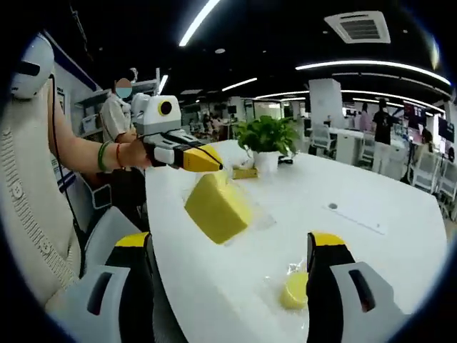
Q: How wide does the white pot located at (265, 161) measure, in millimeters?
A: Something like 130 mm.
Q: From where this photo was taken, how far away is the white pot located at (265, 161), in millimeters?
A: Roughly 790 mm from the viewpoint.
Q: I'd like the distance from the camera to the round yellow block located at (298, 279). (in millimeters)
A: It's about 215 mm away.
